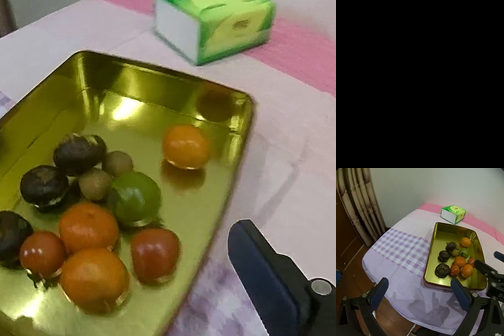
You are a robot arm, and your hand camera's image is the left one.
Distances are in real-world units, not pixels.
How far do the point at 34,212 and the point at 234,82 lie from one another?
24.9 cm

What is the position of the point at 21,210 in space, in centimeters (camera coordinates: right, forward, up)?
(-11.3, 22.1, -3.6)

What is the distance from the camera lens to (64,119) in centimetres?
28.1

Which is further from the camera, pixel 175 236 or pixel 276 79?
pixel 276 79

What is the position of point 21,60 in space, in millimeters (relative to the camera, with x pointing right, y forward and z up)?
(-185, 346, 137)

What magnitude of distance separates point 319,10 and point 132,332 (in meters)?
0.481

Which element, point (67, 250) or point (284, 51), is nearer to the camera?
point (67, 250)

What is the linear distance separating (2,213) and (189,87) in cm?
18.3

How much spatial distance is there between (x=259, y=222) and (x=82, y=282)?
138mm

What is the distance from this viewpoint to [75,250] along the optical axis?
0.185m

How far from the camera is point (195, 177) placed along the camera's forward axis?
252 mm

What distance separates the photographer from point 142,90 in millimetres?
288

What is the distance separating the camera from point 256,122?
297mm

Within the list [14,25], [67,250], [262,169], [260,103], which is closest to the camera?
[67,250]

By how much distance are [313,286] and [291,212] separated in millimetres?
169

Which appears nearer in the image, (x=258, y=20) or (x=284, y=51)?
(x=258, y=20)

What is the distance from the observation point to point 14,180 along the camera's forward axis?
237 mm

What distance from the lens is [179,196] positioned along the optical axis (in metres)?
0.241

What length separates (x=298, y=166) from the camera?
264 millimetres

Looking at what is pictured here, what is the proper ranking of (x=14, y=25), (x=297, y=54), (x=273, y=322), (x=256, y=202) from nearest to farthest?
(x=273, y=322), (x=256, y=202), (x=297, y=54), (x=14, y=25)

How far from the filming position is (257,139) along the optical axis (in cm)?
28.3

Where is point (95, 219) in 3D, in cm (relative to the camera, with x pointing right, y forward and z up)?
(-4.6, 19.3, -3.4)

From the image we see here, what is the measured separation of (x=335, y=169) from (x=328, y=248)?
8.2 cm
